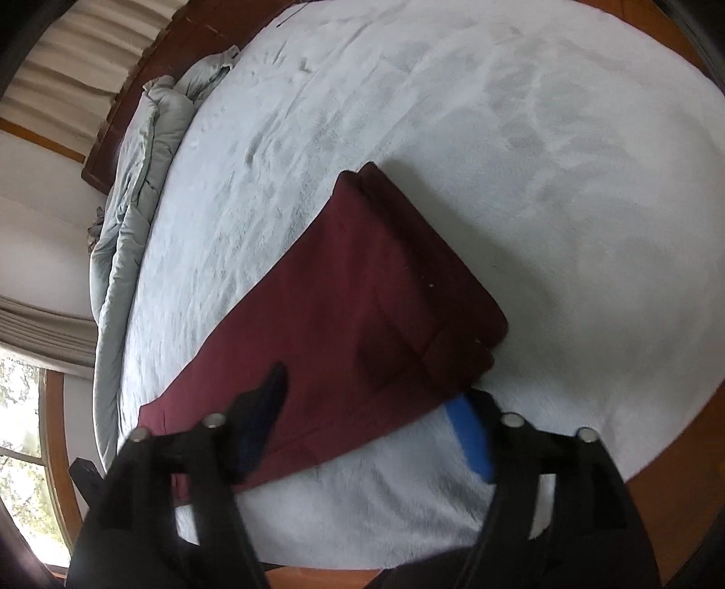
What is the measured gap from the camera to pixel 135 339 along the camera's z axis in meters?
0.637

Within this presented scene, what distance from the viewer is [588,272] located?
110 millimetres

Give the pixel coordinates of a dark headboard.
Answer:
(130, 99)

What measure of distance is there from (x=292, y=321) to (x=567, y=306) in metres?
0.181

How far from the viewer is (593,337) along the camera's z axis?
103 millimetres

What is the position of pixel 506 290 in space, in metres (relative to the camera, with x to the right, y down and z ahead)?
(0.075, -0.004, 0.135)

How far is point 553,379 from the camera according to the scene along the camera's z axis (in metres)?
0.111

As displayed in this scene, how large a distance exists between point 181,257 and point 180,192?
0.346 meters

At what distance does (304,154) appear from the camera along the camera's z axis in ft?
0.885

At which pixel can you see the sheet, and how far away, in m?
(498, 135), 0.154 m

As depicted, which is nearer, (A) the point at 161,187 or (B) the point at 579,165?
(B) the point at 579,165

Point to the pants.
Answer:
[362,295]

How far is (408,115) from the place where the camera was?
0.205 m

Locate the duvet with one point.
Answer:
(135, 181)

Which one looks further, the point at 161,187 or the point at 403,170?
the point at 161,187

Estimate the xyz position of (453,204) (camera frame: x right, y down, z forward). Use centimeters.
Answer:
(5.6, -5.9, 16.3)

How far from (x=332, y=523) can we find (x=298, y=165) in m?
0.337

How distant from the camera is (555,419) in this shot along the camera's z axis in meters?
0.105

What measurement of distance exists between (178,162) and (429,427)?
3.821ft

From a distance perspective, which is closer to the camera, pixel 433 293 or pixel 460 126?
pixel 433 293

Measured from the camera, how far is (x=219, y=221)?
36.3cm
